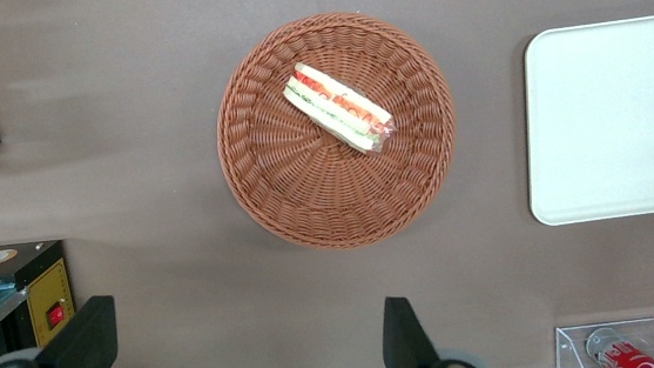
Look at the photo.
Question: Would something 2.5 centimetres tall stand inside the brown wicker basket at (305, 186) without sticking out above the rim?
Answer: yes

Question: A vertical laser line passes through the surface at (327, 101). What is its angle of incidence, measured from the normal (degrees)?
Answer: 45 deg

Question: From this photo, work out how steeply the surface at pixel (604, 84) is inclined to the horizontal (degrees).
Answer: 0 deg

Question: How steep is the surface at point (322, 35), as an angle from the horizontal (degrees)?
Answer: 62 deg

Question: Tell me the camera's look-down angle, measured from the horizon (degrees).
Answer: 76 deg

